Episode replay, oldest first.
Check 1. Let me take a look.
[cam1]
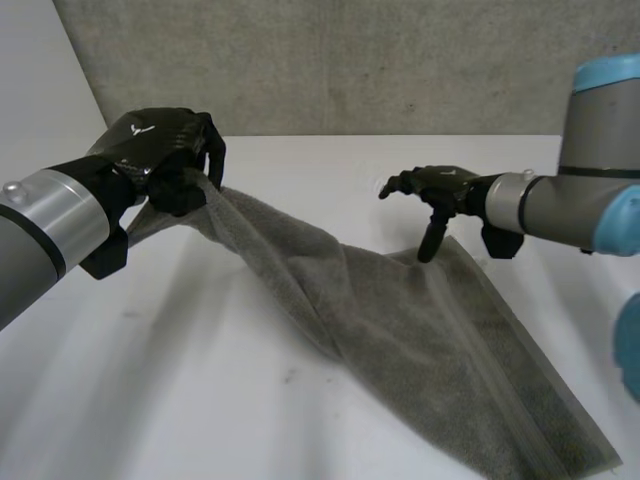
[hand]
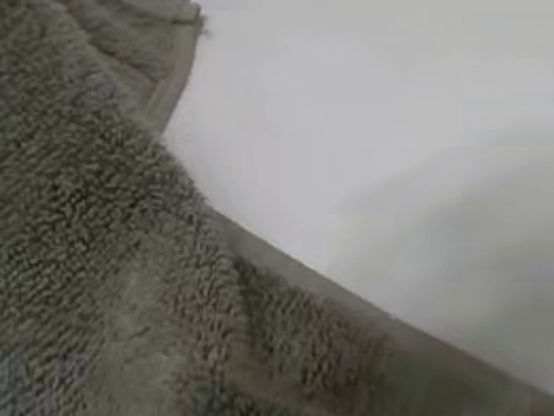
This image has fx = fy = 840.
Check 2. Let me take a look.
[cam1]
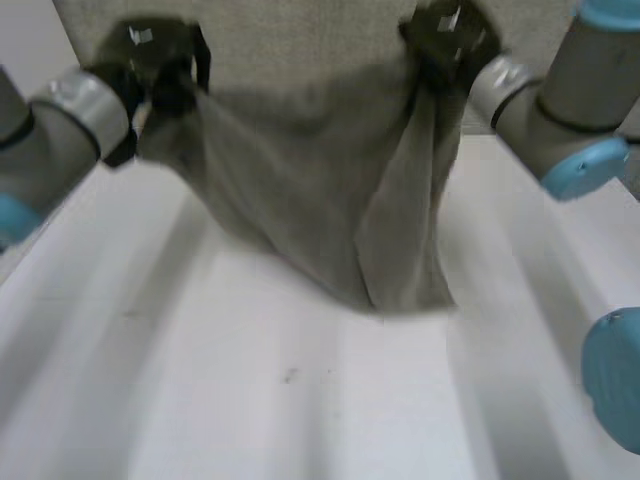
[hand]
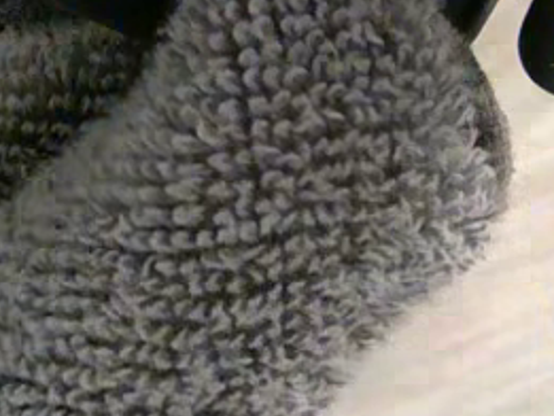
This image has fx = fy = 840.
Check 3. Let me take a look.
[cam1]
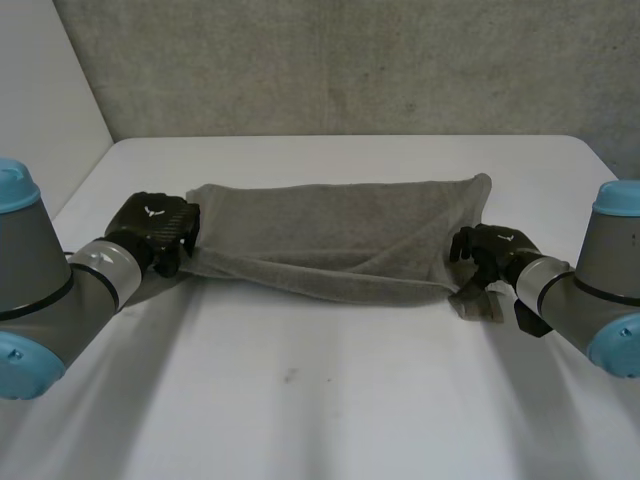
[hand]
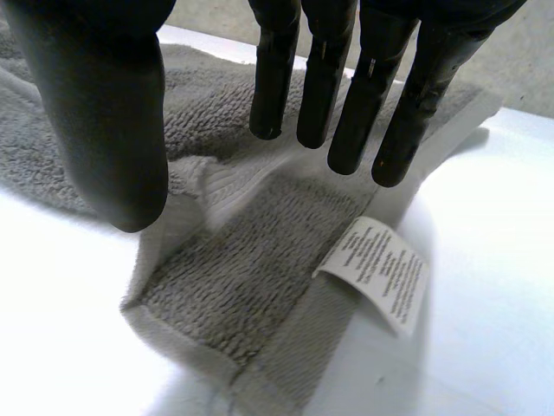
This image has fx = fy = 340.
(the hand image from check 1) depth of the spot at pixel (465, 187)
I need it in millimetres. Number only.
289

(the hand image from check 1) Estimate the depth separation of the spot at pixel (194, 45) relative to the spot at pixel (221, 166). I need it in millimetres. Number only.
53

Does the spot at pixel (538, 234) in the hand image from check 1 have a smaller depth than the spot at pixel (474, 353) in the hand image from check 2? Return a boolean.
true

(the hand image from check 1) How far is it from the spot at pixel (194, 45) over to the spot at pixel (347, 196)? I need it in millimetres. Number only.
102

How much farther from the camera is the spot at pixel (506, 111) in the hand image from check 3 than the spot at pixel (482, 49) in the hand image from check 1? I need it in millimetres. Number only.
133

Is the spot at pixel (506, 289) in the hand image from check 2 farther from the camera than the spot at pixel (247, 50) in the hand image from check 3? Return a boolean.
false

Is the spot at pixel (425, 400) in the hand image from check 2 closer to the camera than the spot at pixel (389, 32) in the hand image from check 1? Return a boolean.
false

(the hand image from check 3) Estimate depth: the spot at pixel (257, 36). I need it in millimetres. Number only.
643

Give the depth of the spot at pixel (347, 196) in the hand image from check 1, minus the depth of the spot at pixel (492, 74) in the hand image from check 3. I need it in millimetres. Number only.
-235

